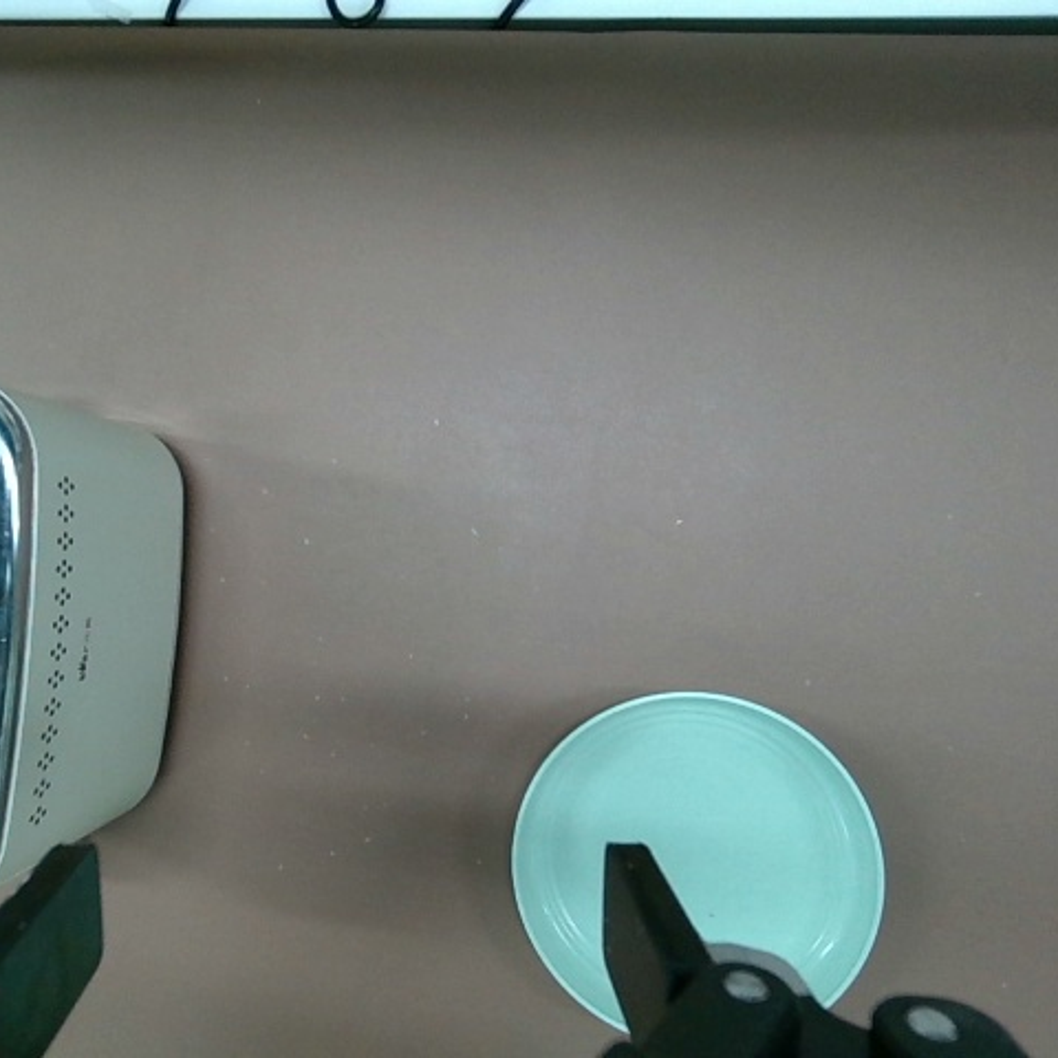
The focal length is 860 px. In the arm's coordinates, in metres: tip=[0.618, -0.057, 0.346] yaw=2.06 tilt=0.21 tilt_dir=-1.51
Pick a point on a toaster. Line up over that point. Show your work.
Toaster: pixel (73, 640)
Spot straight below the gripper: (504, 637)
Offset right in the picture ~ -0.199 m
Offset up in the picture ~ 0.015 m
Picture right, in the arm's axes = (cos(yaw), sin(yaw)) = (cos(2.06), sin(2.06)) = (-0.470, 0.883)
Picture up, in the arm's axes = (-sin(yaw), cos(yaw)) = (-0.883, -0.470)
Move = offset right * picture right + offset up * picture up = -0.199 * (-0.470, 0.883) + 0.015 * (-0.883, -0.470) = (0.080, -0.183) m
Goal = tip + move = (0.618, -0.057) + (0.080, -0.183) = (0.698, -0.240) m
Distance to move = sqrt(0.080**2 + (-0.183)**2) = 0.200 m
Lined up to begin with (within 0.02 m)? 0.200 >= 0.02, so no
